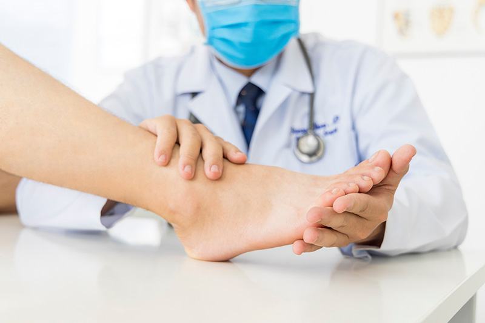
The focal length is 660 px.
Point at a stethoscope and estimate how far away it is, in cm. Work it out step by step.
Pixel: (309, 139)
Edge pixels: (298, 38), (314, 162)
Size in pixels = sqrt((314 - 298)^2 + (162 - 38)^2) = 125 px
Real size: about 19.4 cm
Depth = focal length * real size / size in pixels = 660 * 19.4 / 125 = 102.4 cm
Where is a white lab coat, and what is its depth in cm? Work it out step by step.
Pixel: (341, 122)
Edge pixels: (23, 179), (438, 143)
Size in pixels = sqrt((438 - 23)^2 + (179 - 143)^2) = 417 px
Real size: about 66.1 cm
Depth = focal length * real size / size in pixels = 660 * 66.1 / 417 = 104.6 cm
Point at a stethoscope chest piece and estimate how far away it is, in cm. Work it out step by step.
Pixel: (310, 148)
Edge pixels: (298, 159), (321, 137)
Size in pixels = sqrt((321 - 298)^2 + (159 - 137)^2) = 32 px
Real size: about 4.8 cm
Depth = focal length * real size / size in pixels = 660 * 4.8 / 32 = 99.0 cm
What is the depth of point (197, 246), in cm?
74.8
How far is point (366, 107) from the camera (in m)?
1.03
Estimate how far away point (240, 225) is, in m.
0.75
